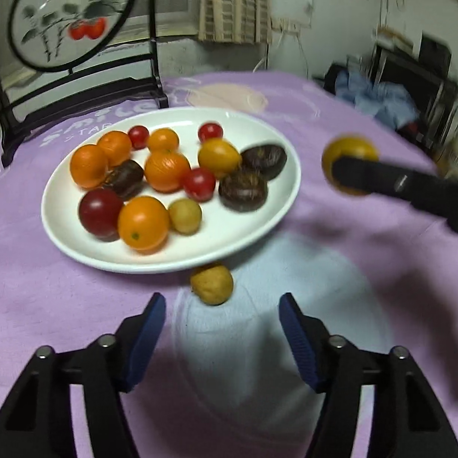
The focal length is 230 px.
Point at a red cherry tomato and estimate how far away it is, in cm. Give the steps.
Position in the image: (199, 181)
Endpoints: (184, 176), (214, 191)
Span in pixels = sqrt((214 - 184)**2 + (191 - 176)**2) = 34 px
Physical span ~ 2.8 cm
Depth = focal length * physical span / span in pixels = 230 * 2.8 / 34 = 18.9 cm
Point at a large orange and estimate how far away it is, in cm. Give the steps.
Position in the image: (143, 221)
Endpoints: (143, 196), (143, 251)
Span in pixels = 251 - 196 = 55 px
Physical span ~ 3.7 cm
Depth = focal length * physical span / span in pixels = 230 * 3.7 / 55 = 15.5 cm
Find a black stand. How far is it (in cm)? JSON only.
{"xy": [62, 105], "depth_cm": 32.2}
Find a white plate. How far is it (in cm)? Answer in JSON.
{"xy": [226, 231], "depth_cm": 17.9}
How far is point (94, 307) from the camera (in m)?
0.141
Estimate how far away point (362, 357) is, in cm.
6.1
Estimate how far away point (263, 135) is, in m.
0.246
